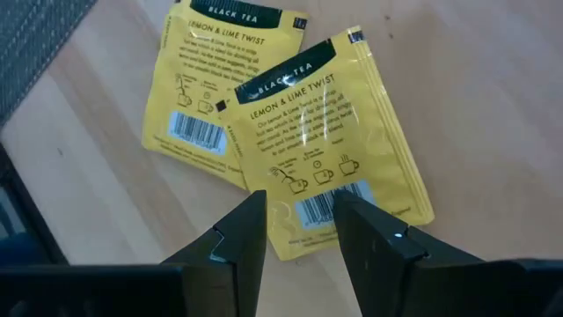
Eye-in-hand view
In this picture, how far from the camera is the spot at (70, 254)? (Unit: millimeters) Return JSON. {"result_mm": 174}
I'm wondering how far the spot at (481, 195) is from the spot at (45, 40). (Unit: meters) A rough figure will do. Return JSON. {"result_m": 0.23}
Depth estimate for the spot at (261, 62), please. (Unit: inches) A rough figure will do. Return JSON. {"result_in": 5}
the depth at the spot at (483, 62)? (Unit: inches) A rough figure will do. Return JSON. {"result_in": 4}
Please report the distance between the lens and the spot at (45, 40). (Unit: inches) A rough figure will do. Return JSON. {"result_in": 6}
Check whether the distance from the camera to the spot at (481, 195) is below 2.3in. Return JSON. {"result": false}
